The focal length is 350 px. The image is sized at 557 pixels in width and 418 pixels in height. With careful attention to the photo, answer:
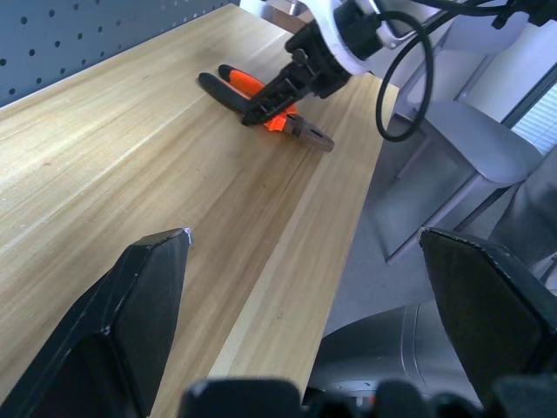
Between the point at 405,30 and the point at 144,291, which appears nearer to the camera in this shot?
the point at 144,291

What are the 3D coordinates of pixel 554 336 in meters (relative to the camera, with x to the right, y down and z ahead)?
(0.048, 0.021, 0.058)

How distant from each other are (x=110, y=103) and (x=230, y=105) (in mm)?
108

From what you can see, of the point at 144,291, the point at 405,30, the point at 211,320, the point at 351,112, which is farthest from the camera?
the point at 351,112

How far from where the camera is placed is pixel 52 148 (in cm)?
25.0

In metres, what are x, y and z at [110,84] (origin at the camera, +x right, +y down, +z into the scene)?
(-0.154, -0.119, 0.314)

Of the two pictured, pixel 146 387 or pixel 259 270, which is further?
pixel 259 270

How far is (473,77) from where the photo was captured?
109.2 cm

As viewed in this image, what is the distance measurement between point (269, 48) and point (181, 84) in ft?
0.565

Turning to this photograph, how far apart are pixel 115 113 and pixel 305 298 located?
0.221 metres

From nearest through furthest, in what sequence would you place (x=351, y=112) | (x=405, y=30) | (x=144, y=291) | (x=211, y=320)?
(x=144, y=291), (x=211, y=320), (x=405, y=30), (x=351, y=112)

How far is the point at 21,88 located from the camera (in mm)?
269

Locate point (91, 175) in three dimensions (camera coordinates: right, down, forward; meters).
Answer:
(-0.134, -0.027, 0.246)

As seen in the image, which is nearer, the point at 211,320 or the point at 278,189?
the point at 211,320

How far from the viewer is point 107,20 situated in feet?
1.029

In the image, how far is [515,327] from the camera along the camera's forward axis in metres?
0.065

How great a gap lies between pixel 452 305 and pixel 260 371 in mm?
143

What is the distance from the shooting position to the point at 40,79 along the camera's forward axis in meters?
0.283

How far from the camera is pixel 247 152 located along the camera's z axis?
31.5 cm

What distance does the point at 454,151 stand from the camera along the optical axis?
36.86 inches

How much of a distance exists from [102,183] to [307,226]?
157 millimetres

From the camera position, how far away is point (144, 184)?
256 mm
